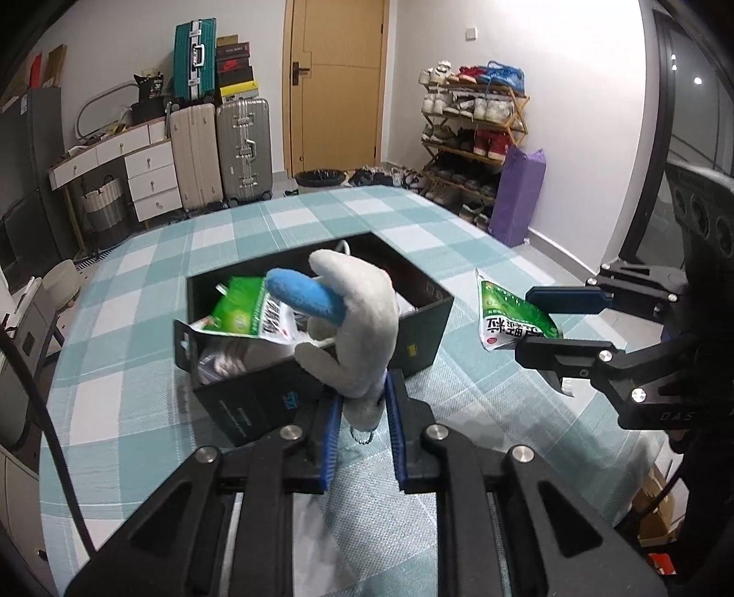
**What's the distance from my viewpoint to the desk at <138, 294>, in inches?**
Approximately 11.4 in.

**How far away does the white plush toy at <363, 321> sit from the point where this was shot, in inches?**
Approximately 3.3 in.

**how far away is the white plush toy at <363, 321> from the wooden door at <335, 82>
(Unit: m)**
Approximately 2.574 m.

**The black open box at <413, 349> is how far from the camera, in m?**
Approximately 0.203 m.

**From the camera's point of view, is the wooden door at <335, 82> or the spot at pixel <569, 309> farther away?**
The wooden door at <335, 82>.

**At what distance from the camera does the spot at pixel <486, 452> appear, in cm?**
Approximately 7.2 cm.

